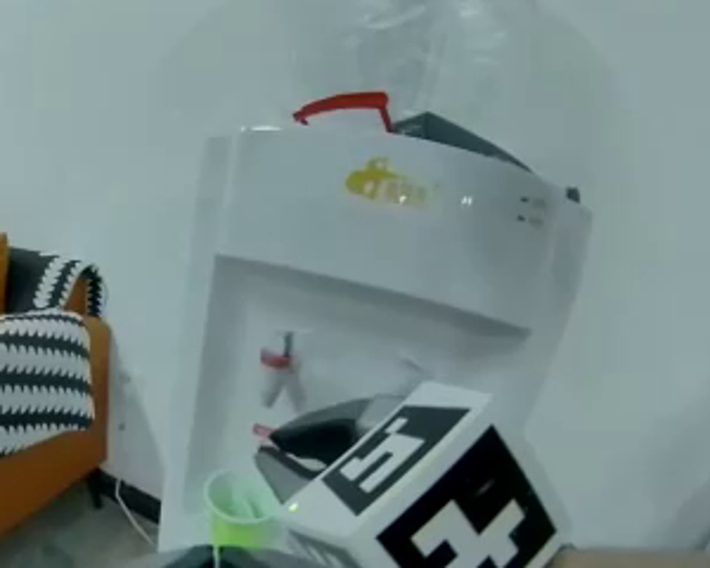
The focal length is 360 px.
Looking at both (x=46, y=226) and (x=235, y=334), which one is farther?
(x=46, y=226)

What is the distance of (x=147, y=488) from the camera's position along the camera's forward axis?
675 millimetres

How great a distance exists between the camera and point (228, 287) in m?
0.29

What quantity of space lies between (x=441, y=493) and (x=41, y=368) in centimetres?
61.4

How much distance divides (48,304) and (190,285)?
56.1 centimetres

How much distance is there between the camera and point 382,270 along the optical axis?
26.3cm

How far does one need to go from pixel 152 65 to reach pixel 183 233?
355 mm

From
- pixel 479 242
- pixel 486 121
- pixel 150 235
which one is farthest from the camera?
pixel 150 235

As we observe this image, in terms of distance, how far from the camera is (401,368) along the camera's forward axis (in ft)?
0.99

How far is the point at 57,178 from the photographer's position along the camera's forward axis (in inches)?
25.27

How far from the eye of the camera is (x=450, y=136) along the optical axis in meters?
0.28

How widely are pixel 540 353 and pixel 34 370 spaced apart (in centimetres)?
65.5

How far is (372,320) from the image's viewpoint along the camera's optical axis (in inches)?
11.86

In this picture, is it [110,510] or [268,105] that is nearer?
[268,105]

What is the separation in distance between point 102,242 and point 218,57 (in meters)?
0.44

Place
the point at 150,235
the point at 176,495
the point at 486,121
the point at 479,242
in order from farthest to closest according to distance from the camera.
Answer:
1. the point at 150,235
2. the point at 486,121
3. the point at 176,495
4. the point at 479,242

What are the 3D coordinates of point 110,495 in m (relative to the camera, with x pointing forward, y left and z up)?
(0.686, 0.634, -0.564)

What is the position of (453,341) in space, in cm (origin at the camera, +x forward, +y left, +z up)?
(29.7, -7.9, -4.4)

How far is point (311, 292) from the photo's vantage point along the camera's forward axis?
0.30 meters

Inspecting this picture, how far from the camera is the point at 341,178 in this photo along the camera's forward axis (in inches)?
10.28

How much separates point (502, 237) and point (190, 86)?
2.044 feet

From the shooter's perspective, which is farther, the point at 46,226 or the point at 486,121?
the point at 46,226

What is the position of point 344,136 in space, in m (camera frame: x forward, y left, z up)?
(0.261, 0.004, 0.104)
